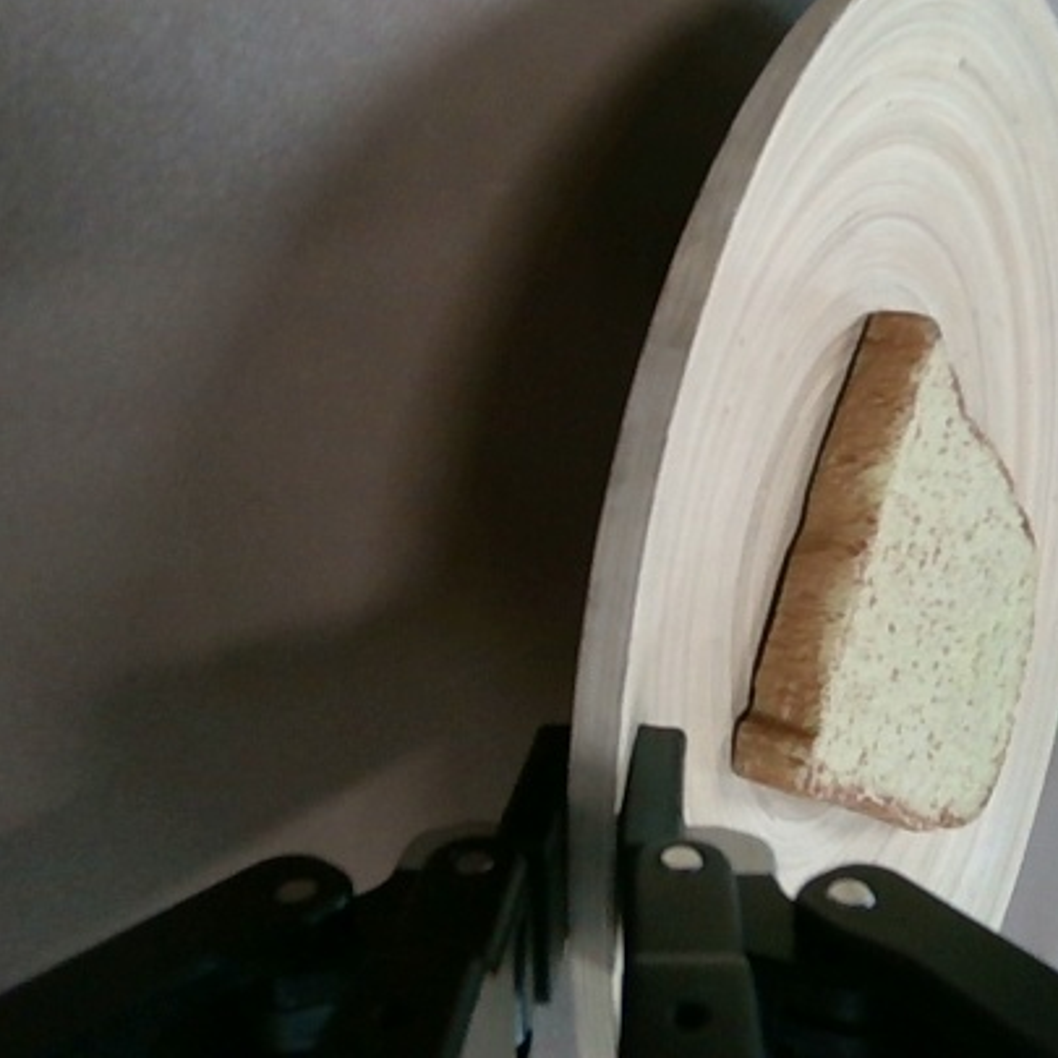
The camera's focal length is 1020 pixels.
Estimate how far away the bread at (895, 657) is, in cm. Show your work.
Real span ~ 10.2 cm
Edges: (852, 808), (965, 414)
Span in pixels = sqrt((965 - 852)**2 + (808 - 414)**2) = 410 px
Distance = focal length * real span / span in pixels = 1020 * 10.2 / 410 = 25.4 cm
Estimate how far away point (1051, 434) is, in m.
0.34
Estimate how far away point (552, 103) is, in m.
0.18
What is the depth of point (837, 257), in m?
0.22
